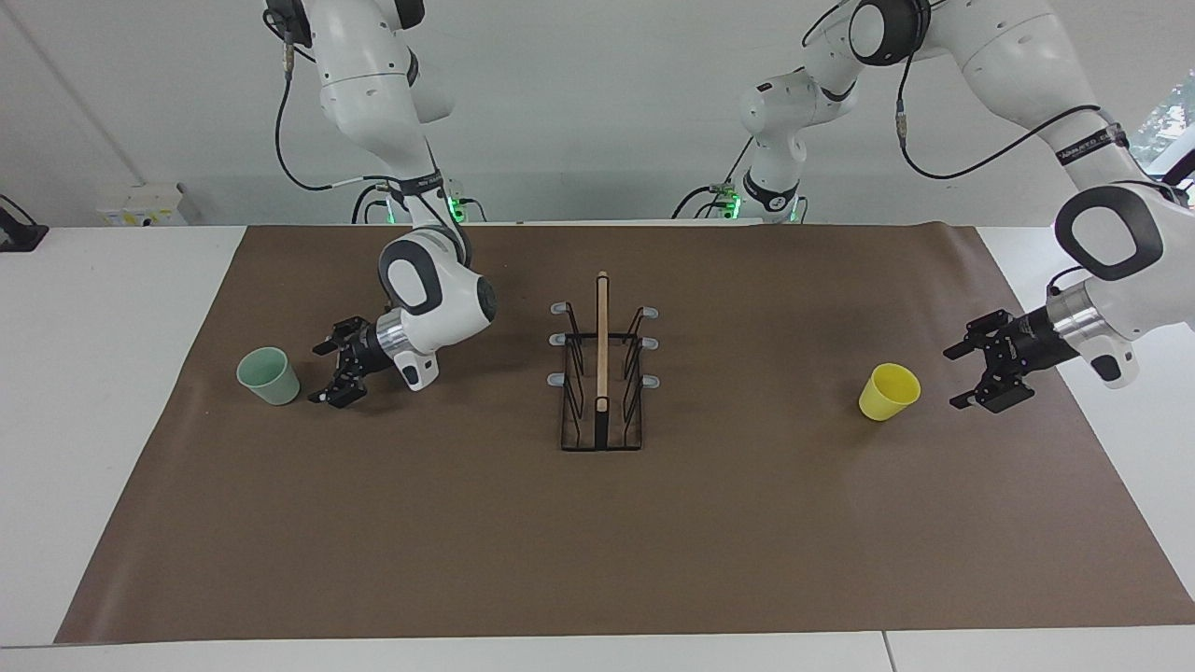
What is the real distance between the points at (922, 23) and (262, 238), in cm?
124.3
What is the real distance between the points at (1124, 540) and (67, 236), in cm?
200.4
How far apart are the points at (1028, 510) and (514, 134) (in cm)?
156.1
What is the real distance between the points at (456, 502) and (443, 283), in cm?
33.9
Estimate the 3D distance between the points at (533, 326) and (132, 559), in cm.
69.8
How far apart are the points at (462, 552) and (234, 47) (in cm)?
148.5
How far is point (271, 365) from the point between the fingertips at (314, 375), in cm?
8.5
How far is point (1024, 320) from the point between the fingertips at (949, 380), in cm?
14.2
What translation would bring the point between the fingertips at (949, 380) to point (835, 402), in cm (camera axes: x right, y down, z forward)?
-11.6, 5.0, 13.7
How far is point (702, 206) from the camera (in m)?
1.47
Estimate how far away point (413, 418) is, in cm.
96.8
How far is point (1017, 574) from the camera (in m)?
0.84
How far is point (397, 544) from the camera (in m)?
0.85
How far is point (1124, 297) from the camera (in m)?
0.65
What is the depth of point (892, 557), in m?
0.85
